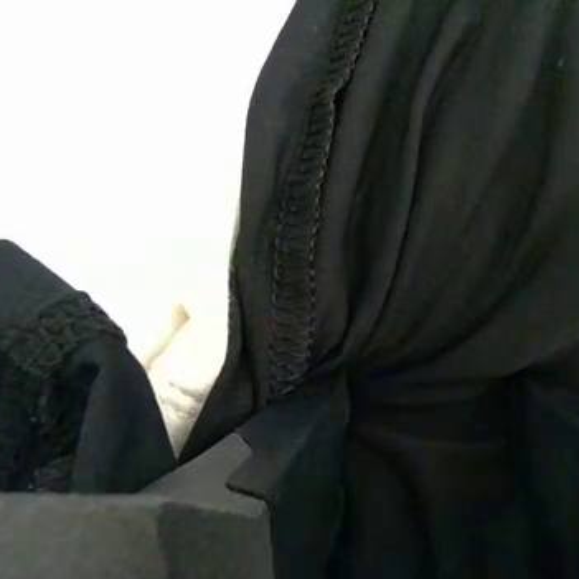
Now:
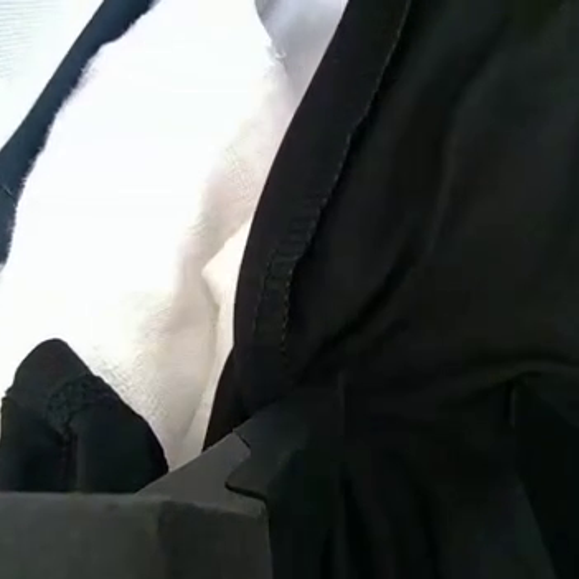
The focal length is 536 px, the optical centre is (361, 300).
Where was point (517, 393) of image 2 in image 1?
on the gripper
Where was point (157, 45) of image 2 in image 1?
out of view
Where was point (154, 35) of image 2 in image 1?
out of view
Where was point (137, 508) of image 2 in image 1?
on the gripper
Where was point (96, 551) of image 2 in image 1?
on the gripper
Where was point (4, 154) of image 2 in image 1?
out of view
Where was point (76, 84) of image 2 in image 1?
out of view
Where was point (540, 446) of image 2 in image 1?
on the gripper
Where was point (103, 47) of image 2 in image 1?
out of view
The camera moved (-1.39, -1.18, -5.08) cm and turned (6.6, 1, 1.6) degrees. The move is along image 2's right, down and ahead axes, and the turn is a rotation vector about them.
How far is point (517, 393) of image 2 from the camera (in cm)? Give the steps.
Match in image 1: it moves with the camera, so can't triangulate
Estimated depth ≈ 9.7 cm
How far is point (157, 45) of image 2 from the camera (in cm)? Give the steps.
Match in image 1: out of view, so can't triangulate
Estimated depth ≈ 11.2 cm
